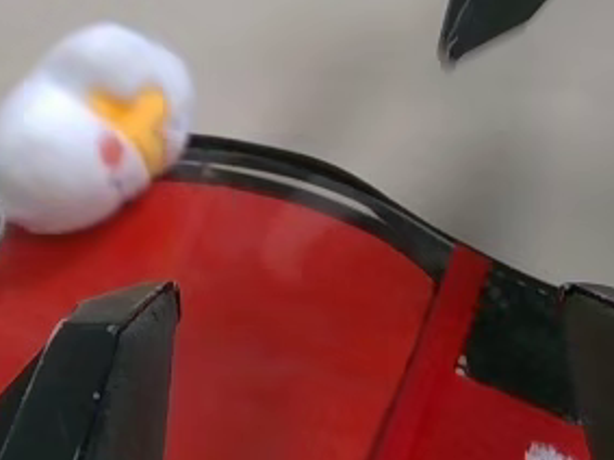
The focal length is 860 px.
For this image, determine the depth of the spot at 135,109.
0.246 m.
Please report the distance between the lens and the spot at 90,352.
0.075 m.
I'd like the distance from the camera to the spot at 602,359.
0.093 m.
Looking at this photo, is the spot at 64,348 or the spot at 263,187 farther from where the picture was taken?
The spot at 263,187.
